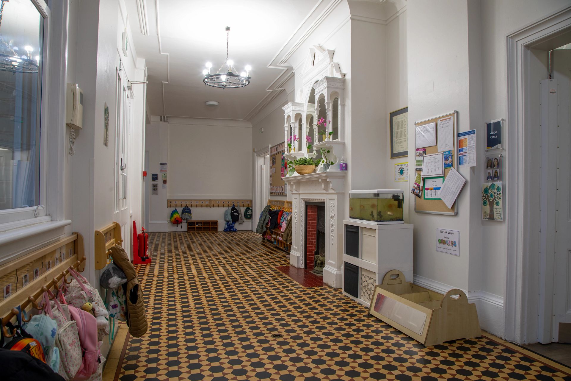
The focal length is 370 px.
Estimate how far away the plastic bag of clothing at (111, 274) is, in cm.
249.8
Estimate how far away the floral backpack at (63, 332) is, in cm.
155.2
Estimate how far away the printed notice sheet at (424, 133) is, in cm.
361.3
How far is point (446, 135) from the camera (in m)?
3.38
